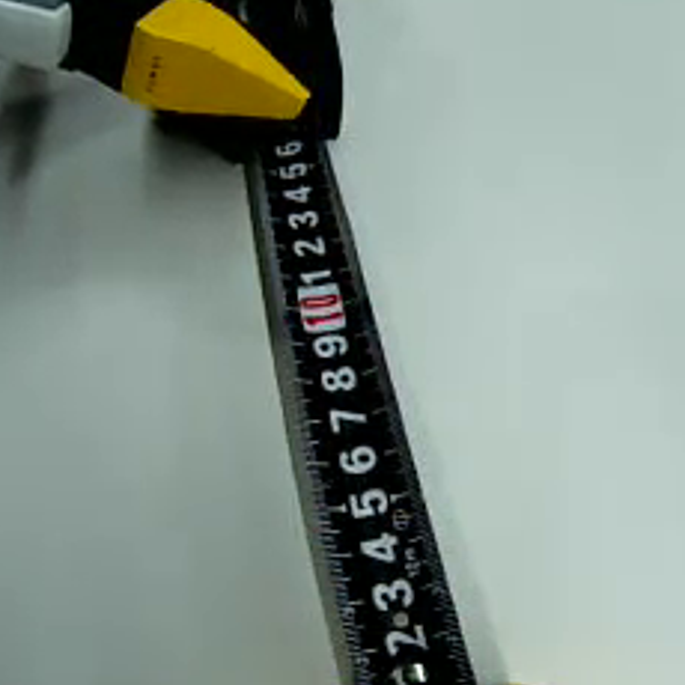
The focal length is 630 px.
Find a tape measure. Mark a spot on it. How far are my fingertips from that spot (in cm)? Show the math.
Where the fingertips would meet: at (450, 668), depth ≈ 12.5 cm
Tape measure: at (370, 528), depth ≈ 12.2 cm
Forward = object depth - fingertip depth = 12.2 - 12.5 = -0.3 cm
Right of the fingertips ≈ -1.6 cm
Down from the fingertips ≈ -3.2 cm
Distance = √(forward² + right² + down²) = √((-0.3)² + (-1.6)² + (-3.2)²) = 3.6 cm
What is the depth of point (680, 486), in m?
0.143
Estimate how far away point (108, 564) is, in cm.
13.6
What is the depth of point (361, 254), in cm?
16.9
